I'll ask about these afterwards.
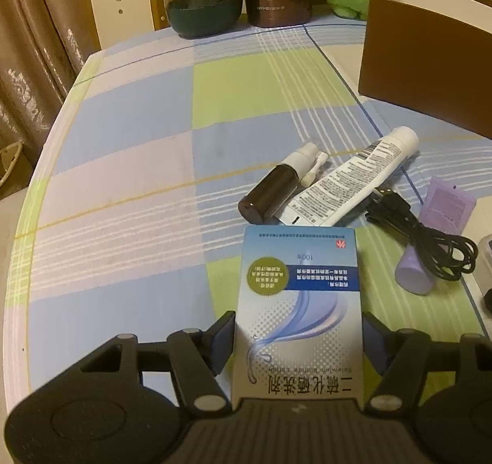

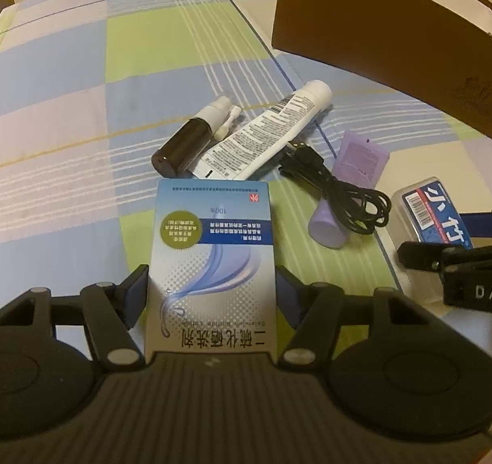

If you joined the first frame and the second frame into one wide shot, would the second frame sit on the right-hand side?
Yes.
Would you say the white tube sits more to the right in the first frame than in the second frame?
Yes.
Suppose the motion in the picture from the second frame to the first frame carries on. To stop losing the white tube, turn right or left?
Right.
